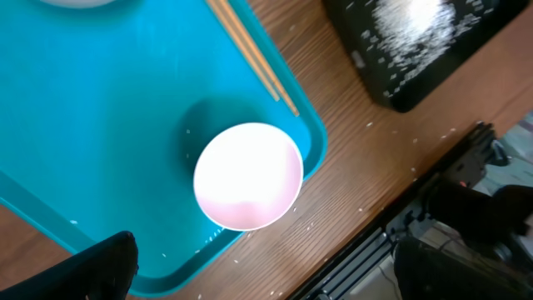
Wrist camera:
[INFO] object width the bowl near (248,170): 4.7in.
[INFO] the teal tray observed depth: 10.5in.
